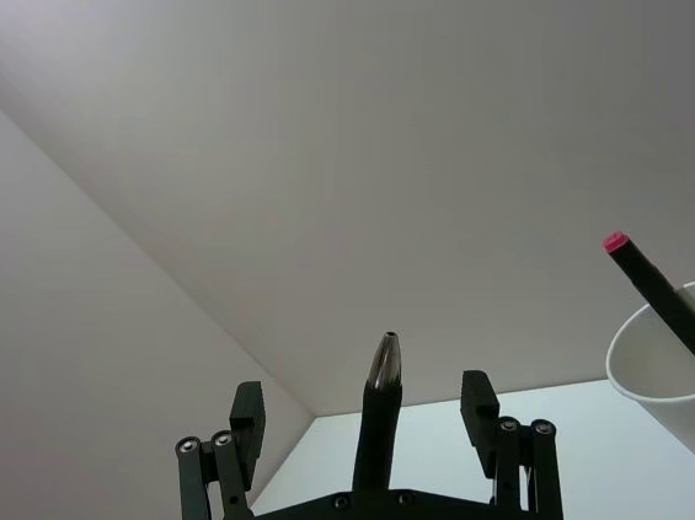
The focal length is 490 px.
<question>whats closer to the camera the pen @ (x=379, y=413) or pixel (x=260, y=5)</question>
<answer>pen @ (x=379, y=413)</answer>
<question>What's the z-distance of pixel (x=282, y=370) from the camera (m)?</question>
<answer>0.854</answer>
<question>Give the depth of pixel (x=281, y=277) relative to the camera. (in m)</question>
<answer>0.648</answer>
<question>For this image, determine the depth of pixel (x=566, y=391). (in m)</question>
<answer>0.465</answer>
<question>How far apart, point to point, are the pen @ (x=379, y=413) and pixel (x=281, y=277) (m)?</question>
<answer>0.510</answer>
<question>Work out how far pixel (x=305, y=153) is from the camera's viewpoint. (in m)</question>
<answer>0.464</answer>
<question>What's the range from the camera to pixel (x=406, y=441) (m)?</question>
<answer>0.608</answer>
